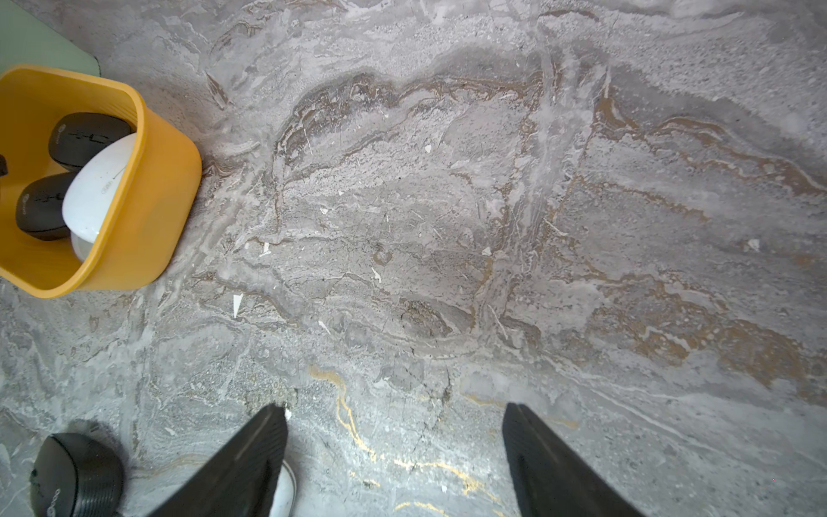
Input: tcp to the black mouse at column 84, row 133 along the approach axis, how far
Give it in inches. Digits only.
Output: 9.6
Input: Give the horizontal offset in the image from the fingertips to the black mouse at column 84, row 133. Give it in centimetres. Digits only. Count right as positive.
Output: -31.4
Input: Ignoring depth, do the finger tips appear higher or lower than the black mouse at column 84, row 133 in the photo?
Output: lower
